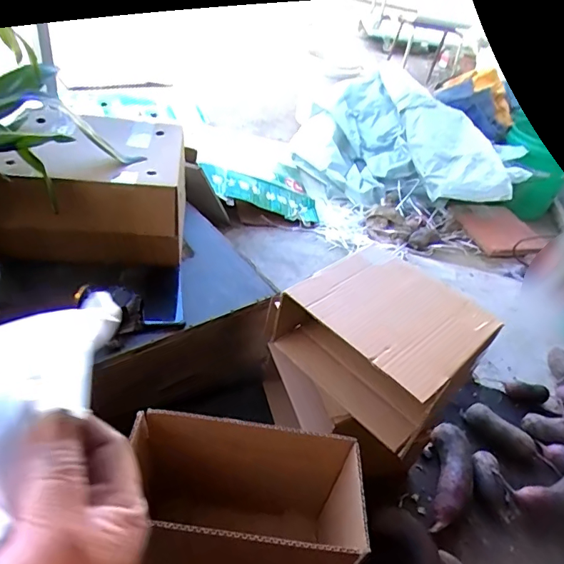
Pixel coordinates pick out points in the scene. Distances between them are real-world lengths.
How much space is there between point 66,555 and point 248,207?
5.142 feet

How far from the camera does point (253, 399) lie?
3.465 feet

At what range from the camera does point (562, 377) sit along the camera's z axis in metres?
1.13

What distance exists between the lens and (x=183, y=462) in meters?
0.62

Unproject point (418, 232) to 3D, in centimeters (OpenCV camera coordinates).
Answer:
(49.1, -17.8, 167.5)

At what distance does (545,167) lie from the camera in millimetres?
1790

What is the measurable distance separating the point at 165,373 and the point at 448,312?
1.803 ft

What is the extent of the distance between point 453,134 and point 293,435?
4.883ft

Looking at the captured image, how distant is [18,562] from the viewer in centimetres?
18.0

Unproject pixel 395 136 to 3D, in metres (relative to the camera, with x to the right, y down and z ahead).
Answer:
(0.440, -0.562, 1.804)

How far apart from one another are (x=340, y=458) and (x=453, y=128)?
4.833ft

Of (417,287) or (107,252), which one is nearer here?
(417,287)

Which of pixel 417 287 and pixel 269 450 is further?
pixel 417 287

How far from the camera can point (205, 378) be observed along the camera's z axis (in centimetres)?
100.9

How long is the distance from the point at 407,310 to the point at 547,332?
32.41 inches

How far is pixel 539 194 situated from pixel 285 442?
174.6cm

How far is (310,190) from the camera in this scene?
74.29 inches

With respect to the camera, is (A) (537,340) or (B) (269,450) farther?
(A) (537,340)

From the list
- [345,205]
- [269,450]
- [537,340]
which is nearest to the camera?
[269,450]

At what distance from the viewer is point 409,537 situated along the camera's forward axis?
784 millimetres

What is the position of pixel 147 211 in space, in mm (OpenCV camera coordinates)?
(-307, -161, 1065)

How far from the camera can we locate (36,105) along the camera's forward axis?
1149mm

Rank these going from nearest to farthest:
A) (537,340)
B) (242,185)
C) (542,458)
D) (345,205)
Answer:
1. (542,458)
2. (537,340)
3. (242,185)
4. (345,205)
